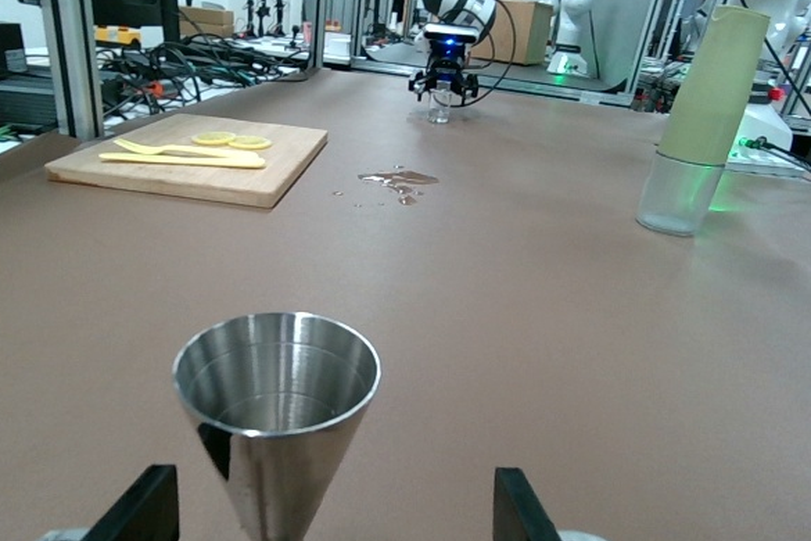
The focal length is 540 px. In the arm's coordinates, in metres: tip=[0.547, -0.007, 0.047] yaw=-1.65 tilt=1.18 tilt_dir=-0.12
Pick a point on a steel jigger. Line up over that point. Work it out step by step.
Steel jigger: pixel (277, 421)
Where the gripper would land: (339, 477)
Error right in the image: about -0.019 m
Error up in the image: about -0.005 m, ignoring height (the point only appears above the landing spot because of the viewpoint)
Image right, in the arm's axes = (cos(yaw), sin(yaw)) = (cos(-1.65), sin(-1.65)) = (-0.079, -0.997)
Image up, in the arm's axes = (-sin(yaw), cos(yaw)) = (0.997, -0.079)
Move = error right * image right + error up * image up = -0.019 * (-0.079, -0.997) + (-0.005) * (0.997, -0.079) = (-0.003, 0.019) m
Goal = tip + move = (0.547, -0.007) + (-0.003, 0.019) = (0.544, 0.012) m
Length of the move = sqrt((-0.003)^2 + 0.019^2) = 0.019 m
Lined up already (within 0.02 m)? 0.019 < 0.02, so yes
